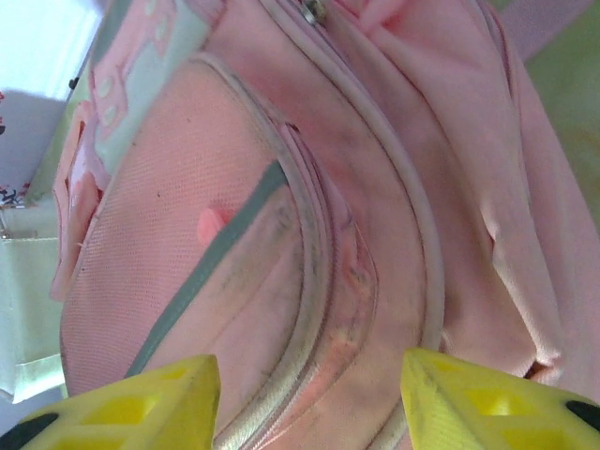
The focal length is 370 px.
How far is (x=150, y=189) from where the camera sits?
16.9 cm

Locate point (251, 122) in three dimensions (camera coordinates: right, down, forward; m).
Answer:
(-0.018, -0.036, 0.129)

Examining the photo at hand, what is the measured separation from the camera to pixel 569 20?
0.152 m

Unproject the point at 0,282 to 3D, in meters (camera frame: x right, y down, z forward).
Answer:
(-0.387, 0.073, 0.462)

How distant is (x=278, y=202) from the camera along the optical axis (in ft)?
0.385

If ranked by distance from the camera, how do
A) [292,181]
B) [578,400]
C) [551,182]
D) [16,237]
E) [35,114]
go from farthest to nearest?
[35,114]
[16,237]
[551,182]
[292,181]
[578,400]

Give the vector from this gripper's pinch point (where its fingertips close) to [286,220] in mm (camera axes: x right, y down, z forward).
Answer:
(-7, -38, 23)

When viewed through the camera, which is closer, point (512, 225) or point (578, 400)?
point (578, 400)

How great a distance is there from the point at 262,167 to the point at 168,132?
2.50 inches

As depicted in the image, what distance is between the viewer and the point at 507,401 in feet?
0.229

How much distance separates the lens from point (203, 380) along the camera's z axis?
82 mm

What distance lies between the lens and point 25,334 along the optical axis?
1.481 ft

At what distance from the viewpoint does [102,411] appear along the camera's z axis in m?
0.068

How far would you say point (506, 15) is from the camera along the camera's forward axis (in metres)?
0.166

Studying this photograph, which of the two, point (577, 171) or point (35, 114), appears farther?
point (35, 114)

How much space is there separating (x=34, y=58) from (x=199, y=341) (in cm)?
50.7

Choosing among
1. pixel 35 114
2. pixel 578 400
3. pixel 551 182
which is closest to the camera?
pixel 578 400

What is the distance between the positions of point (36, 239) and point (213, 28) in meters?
0.446

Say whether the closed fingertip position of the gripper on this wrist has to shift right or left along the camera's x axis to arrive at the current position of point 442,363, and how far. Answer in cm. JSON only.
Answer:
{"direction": "right", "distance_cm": 2.9}

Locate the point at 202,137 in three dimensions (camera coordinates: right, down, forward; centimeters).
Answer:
(-4.0, -3.6, 14.7)

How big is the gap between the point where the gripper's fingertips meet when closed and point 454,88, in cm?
10.8

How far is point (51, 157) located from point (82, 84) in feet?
0.560

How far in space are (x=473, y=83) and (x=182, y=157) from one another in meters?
0.117

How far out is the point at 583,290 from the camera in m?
0.144

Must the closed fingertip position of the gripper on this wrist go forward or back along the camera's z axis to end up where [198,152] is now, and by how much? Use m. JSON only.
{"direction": "forward", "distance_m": 0.055}

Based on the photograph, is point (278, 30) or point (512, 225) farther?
point (278, 30)
